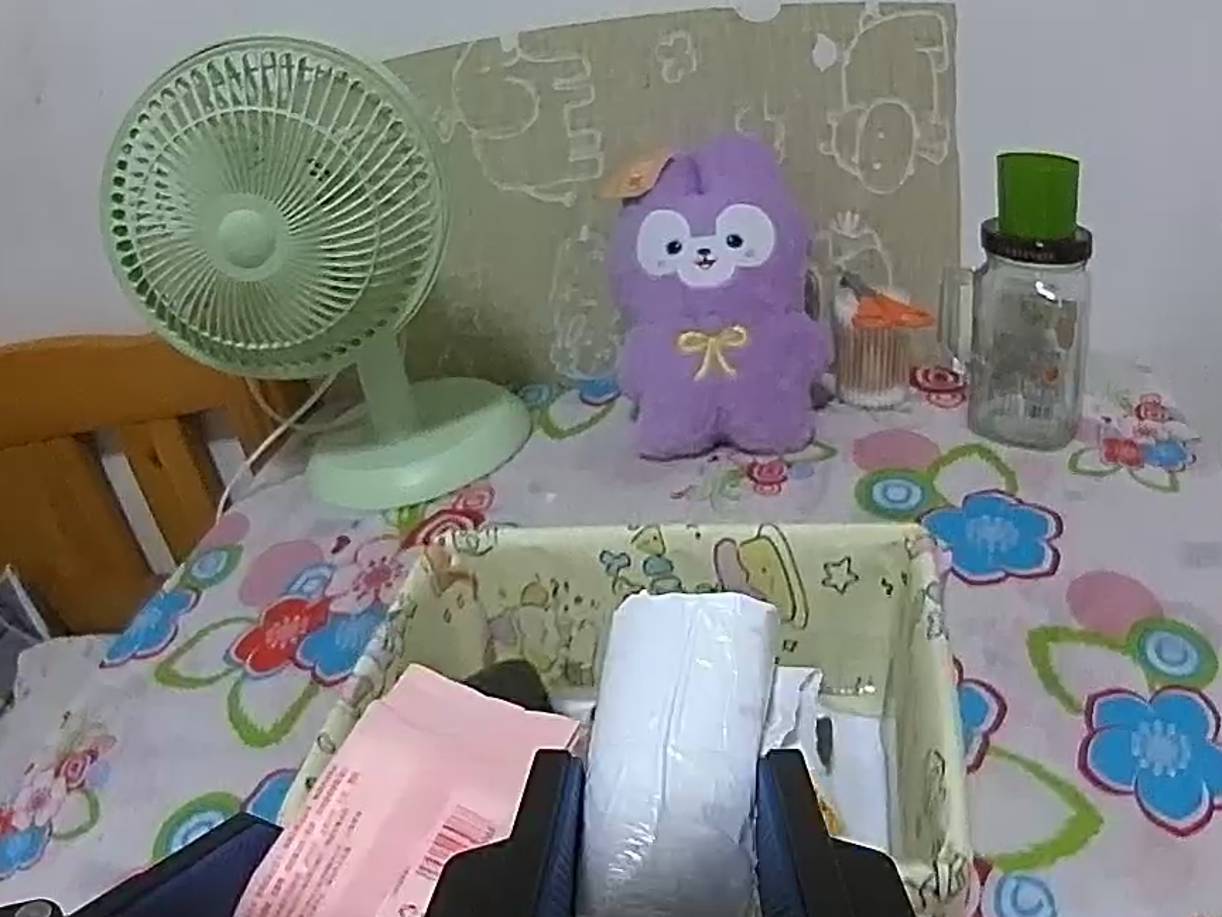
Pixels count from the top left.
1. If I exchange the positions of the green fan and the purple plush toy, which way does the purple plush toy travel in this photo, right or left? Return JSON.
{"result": "left"}
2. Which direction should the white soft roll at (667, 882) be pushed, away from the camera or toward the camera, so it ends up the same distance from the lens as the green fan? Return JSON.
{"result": "away from the camera"}
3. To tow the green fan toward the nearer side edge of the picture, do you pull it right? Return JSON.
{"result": "no"}
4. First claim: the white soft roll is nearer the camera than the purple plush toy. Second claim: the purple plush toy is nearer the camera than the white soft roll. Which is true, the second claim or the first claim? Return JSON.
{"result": "the first claim"}
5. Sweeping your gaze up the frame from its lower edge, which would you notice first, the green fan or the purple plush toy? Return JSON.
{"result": "the purple plush toy"}
